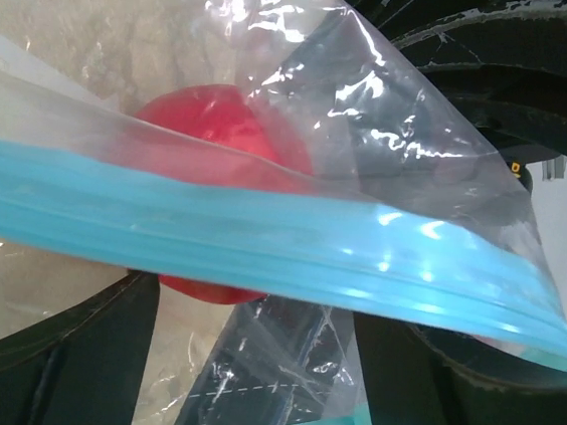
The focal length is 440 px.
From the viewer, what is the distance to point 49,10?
0.144 m

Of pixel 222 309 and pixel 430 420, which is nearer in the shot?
pixel 430 420

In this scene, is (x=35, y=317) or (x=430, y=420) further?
(x=35, y=317)

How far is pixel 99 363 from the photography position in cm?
9.9

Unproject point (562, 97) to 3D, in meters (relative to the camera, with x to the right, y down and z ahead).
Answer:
(0.078, -0.032, 0.121)

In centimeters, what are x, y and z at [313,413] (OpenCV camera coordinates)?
(2.0, 13.7, 29.6)

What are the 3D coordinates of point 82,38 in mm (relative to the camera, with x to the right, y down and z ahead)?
(-73, -63, 154)

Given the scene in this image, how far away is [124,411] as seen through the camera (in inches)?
4.59

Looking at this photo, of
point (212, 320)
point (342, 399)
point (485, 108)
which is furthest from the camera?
point (342, 399)

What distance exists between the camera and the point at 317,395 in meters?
0.299

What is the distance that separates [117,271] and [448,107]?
140mm

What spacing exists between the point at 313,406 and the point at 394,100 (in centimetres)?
22.6

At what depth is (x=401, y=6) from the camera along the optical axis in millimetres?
148

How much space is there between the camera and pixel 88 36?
0.156m

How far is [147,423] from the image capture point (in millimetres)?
194

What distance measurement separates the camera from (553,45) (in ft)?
0.336

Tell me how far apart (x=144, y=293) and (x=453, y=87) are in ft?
0.391

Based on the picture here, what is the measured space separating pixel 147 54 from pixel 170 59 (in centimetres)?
1.2

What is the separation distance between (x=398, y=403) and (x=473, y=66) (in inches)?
3.80

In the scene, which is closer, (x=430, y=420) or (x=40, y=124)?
(x=430, y=420)

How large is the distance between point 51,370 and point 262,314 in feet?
0.587

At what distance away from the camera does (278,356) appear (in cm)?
26.5

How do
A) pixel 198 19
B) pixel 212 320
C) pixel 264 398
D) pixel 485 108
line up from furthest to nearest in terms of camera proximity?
pixel 264 398, pixel 212 320, pixel 198 19, pixel 485 108
